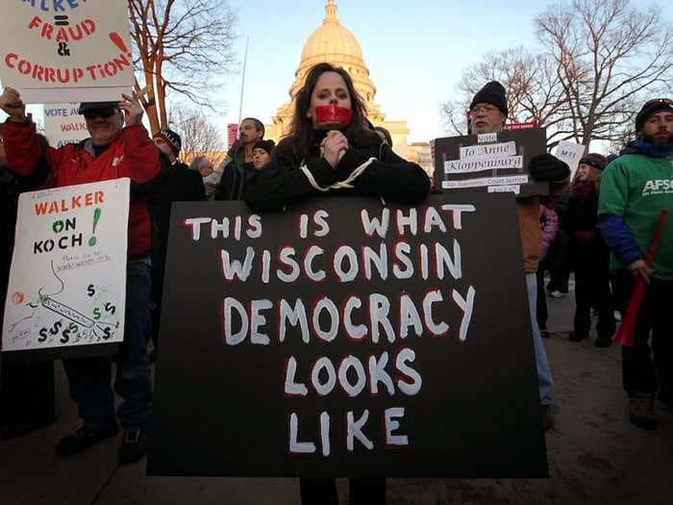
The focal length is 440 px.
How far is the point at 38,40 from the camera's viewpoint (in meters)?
2.27

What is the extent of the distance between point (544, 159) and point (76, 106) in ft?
19.4

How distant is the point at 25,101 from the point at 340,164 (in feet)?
6.02

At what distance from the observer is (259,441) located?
1.41 m

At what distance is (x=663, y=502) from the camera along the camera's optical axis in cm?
204

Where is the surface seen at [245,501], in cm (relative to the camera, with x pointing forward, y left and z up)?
(210, 44, -119)

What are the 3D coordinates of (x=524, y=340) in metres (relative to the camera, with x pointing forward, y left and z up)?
(1.42, -0.61, -0.29)

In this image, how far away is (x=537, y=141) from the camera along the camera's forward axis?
8.60ft

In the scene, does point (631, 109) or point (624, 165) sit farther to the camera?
point (631, 109)

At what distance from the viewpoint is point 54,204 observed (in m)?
2.27

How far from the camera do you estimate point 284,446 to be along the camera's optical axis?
140cm

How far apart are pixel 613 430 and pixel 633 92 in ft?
79.9

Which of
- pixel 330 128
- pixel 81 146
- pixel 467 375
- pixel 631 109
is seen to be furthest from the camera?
pixel 631 109

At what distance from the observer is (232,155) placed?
455 centimetres

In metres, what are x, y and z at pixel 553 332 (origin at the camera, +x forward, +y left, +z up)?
(5.06, -2.50, -0.92)

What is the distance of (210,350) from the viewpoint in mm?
1474

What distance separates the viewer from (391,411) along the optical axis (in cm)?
141

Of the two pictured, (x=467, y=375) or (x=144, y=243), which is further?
(x=144, y=243)

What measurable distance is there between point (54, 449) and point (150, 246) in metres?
1.33

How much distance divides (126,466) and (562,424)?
2650 millimetres

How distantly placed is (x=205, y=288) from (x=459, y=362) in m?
0.89

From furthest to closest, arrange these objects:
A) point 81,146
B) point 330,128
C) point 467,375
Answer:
point 81,146
point 330,128
point 467,375
